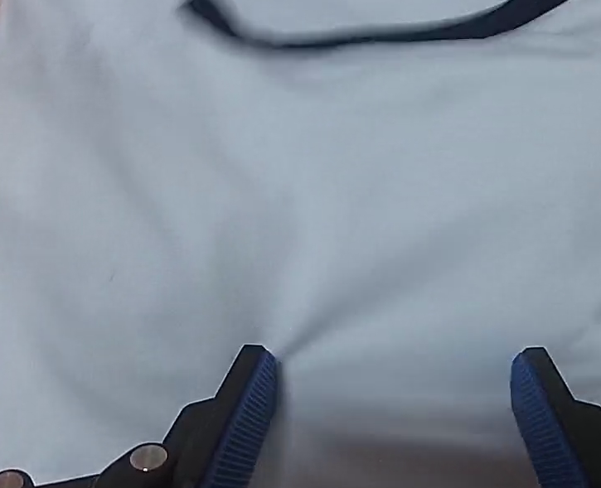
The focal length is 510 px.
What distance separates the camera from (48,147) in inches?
5.92

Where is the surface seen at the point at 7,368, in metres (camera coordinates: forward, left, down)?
(0.124, 0.084, 0.034)

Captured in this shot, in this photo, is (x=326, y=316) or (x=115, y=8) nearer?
(x=326, y=316)

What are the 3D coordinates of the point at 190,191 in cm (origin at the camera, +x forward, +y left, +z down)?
(14.2, 3.1, -1.4)

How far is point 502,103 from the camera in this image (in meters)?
0.146

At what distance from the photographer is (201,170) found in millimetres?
145

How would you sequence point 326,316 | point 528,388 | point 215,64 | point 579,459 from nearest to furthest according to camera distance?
point 579,459 → point 528,388 → point 326,316 → point 215,64

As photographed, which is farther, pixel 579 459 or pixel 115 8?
pixel 115 8

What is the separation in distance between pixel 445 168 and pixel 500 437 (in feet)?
0.246

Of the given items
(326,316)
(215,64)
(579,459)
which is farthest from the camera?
(215,64)

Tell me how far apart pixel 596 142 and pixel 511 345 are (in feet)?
0.231

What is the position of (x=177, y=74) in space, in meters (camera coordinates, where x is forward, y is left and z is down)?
(0.162, 0.043, -0.055)

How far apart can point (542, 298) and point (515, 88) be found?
69 millimetres

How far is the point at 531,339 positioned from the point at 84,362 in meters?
0.118

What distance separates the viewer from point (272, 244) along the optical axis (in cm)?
13.5

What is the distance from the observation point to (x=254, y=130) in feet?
0.492

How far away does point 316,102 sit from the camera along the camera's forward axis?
0.152 m

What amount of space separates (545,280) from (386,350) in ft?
0.155

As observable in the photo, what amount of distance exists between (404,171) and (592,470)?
94 millimetres

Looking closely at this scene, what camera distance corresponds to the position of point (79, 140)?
0.151 m

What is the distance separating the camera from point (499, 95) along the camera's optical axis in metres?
0.147

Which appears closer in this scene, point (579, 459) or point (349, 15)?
point (579, 459)

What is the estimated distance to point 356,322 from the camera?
0.126 m
